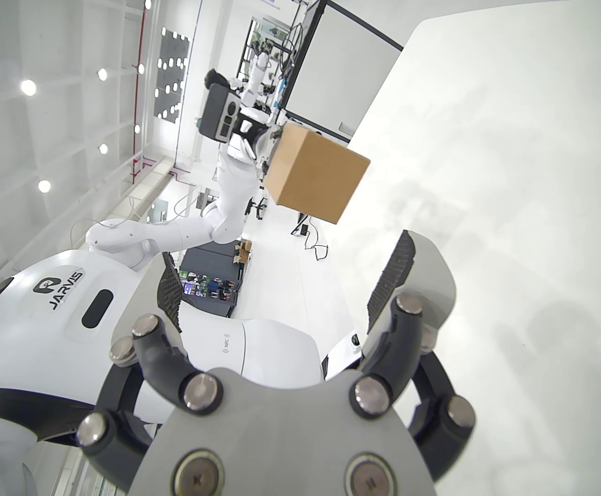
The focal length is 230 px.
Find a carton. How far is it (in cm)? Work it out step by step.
Position in the image: (315, 173)
Edges: (290, 208), (328, 138)
Size in the image = √((328 − 290)² + (208 − 138)²) = 80 px
Physical size ≈ 8.2 cm
Distance = focal length × physical size / size in the image = 230 × 8.2 / 80 = 23.6 cm
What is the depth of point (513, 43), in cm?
29.5
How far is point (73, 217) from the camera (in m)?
4.383
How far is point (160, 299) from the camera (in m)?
0.092
